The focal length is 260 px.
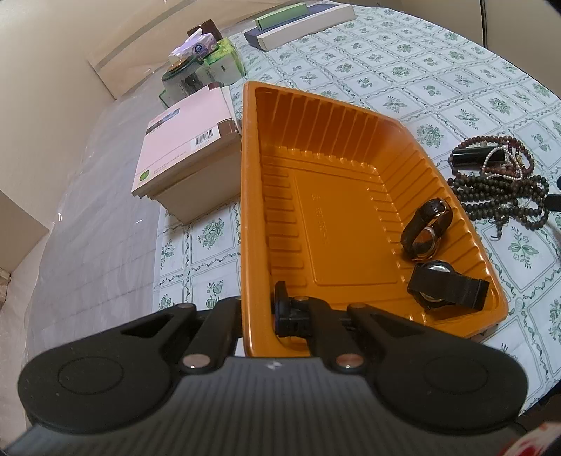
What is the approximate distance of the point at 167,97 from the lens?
63.4 cm

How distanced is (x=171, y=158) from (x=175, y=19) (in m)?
1.66

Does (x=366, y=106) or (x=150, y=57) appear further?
(x=150, y=57)

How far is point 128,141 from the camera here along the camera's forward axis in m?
0.79

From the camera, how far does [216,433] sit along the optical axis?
35 mm

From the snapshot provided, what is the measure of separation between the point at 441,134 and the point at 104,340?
0.42 metres

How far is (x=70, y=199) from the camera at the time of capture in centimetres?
79.1

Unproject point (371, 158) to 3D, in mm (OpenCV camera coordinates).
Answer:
(127, -86, 322)

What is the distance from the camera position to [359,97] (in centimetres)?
42.4

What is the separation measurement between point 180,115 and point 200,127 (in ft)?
0.33

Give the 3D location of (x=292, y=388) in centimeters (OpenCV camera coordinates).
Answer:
(0.4, 3.6, 4.9)

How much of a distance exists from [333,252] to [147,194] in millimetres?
282

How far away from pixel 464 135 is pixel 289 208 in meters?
0.29

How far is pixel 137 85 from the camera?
141.9 centimetres

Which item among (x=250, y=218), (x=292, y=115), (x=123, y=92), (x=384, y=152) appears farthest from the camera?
(x=123, y=92)

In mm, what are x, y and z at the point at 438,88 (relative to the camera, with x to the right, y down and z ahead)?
(300, -247, 362)

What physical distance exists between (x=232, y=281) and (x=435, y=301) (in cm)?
23.2

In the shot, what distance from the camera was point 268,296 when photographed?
118 millimetres

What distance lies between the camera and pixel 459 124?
0.30 meters

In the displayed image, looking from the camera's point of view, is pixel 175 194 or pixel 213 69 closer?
pixel 175 194

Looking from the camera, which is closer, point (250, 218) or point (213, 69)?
point (250, 218)

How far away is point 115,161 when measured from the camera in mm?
747

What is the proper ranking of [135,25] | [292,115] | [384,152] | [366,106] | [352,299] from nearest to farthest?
[352,299] → [292,115] → [384,152] → [366,106] → [135,25]
